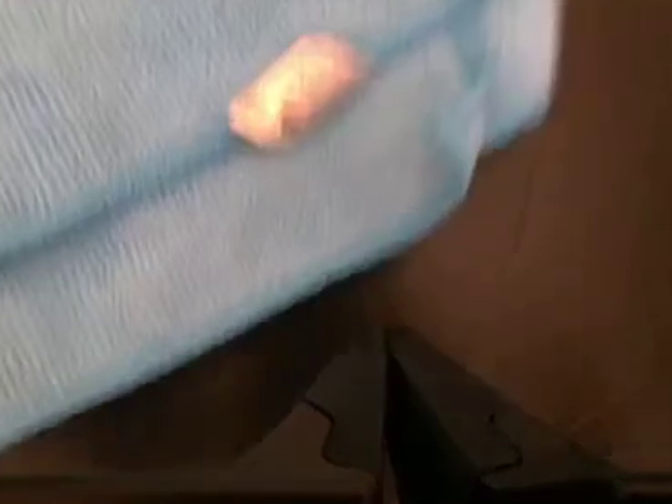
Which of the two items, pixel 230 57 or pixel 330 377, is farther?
pixel 230 57

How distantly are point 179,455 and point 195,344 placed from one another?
25mm

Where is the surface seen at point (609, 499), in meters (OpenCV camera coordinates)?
(0.017, 0.015, 0.037)

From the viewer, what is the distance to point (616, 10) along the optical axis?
0.14 metres

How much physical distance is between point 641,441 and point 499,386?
0.03 m

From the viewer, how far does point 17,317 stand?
0.383 ft

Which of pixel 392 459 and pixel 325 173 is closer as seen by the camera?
pixel 392 459

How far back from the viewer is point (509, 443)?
6.4 cm

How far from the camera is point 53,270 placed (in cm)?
11.8

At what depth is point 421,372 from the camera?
0.08 meters

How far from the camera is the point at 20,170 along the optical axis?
11.8 centimetres

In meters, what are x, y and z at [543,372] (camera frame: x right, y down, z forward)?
(0.044, 0.026, 0.128)

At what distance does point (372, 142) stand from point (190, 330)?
0.05 meters

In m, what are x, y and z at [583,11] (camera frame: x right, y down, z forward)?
(0.056, -0.055, 0.135)

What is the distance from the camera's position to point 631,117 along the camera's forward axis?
0.13 metres

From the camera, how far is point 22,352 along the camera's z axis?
0.12 m

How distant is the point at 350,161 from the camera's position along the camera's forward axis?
0.12 metres

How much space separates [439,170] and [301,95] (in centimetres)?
3.3

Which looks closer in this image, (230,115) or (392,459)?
(392,459)

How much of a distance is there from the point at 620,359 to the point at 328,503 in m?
0.11
